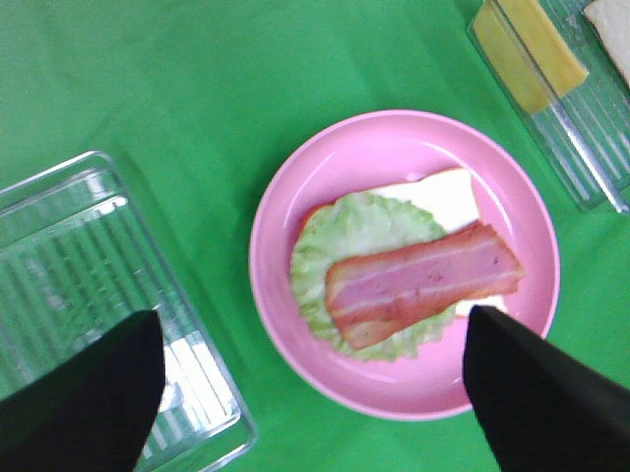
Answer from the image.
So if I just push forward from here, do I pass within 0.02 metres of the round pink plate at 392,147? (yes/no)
no
